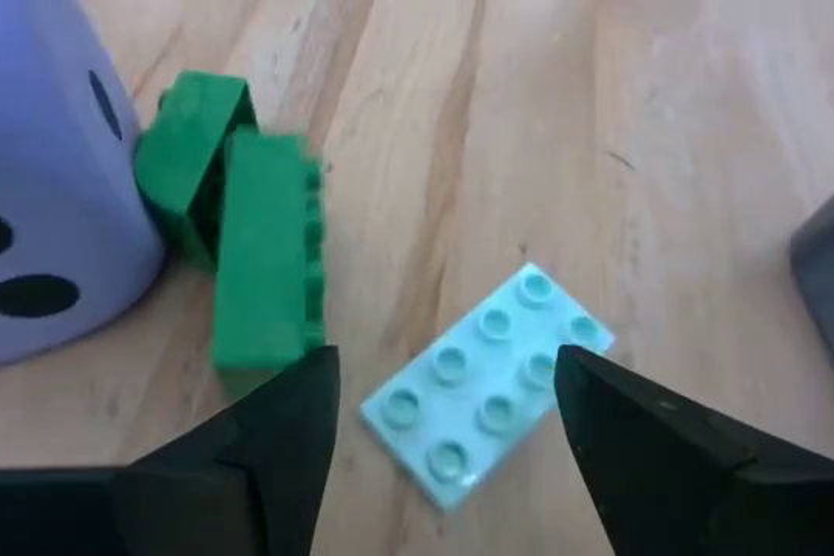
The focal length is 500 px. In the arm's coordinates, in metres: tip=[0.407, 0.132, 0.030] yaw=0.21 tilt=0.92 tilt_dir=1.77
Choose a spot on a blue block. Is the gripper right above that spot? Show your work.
Blue block: pixel (450, 414)
Going straight down, the gripper lands at: (439, 397)
Error right in the picture ≈ 0.002 m
Error up in the picture ≈ -0.005 m
Picture right, in the arm's axes = (cos(yaw), sin(yaw)) = (cos(0.21), sin(0.21)) = (0.978, 0.208)
Picture up, in the arm's axes = (-sin(yaw), cos(yaw)) = (-0.208, 0.978)
Move = error right · picture right + error up · picture up = 0.002 · (0.978, 0.208) + (-0.005) · (-0.208, 0.978) = (0.003, -0.004) m
New position = tip + move = (0.407, 0.132) + (0.003, -0.004) = (0.410, 0.128) m
Length of the move = √(0.003² + (-0.004)²) = 0.005 m
Lined up (within 0.02 m)? 0.005 < 0.02, so yes
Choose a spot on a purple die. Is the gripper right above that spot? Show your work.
Purple die: pixel (34, 249)
Going straight down, the gripper lands at: (439, 397)
Error right in the picture ≈ -0.086 m
Error up in the picture ≈ 0.016 m
Picture right, in the arm's axes = (cos(yaw), sin(yaw)) = (cos(0.21), sin(0.21)) = (0.978, 0.208)
Picture up, in the arm's axes = (-sin(yaw), cos(yaw)) = (-0.208, 0.978)
Move = error right · picture right + error up · picture up = -0.086 · (0.978, 0.208) + 0.016 · (-0.208, 0.978) = (-0.087, -0.002) m
New position = tip + move = (0.407, 0.132) + (-0.087, -0.002) = (0.320, 0.130) m
Length of the move = √((-0.087)² + (-0.002)²) = 0.087 m
Lined up (within 0.02 m)? 0.087 ≥ 0.02, so no
